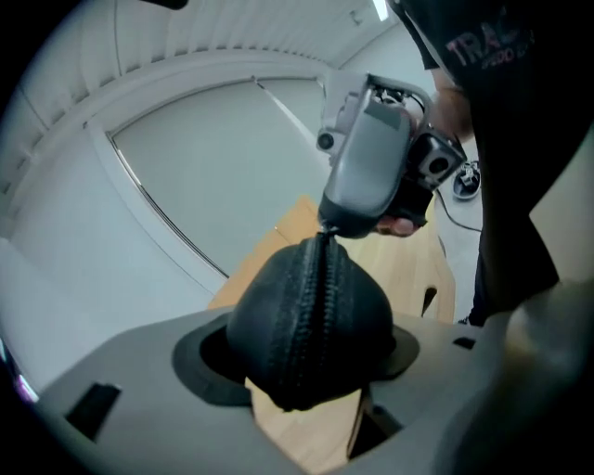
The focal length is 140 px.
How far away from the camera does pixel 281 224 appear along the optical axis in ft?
2.932

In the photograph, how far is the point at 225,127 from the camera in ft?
3.227

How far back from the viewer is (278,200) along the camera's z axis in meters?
1.150

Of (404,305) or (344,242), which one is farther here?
(344,242)

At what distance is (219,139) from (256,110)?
24.88 inches

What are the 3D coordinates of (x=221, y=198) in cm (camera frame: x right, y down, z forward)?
(-53.6, -25.2, 89.9)

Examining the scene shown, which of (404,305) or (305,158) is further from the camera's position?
(305,158)

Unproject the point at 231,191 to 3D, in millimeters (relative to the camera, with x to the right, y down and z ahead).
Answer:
(-483, -317, 946)

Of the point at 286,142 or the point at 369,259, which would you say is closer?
the point at 369,259

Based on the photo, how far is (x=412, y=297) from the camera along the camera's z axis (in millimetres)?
283

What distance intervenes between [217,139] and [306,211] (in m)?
0.958

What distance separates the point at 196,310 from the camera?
0.584 meters

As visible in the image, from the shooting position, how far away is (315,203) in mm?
1073

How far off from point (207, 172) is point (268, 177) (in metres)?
0.491

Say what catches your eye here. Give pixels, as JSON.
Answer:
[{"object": "zipper", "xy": [311, 307]}, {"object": "black glasses case", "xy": [268, 314]}]

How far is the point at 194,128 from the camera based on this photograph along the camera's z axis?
832 millimetres

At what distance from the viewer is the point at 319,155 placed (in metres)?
1.562

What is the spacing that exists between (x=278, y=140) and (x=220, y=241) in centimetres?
113.9
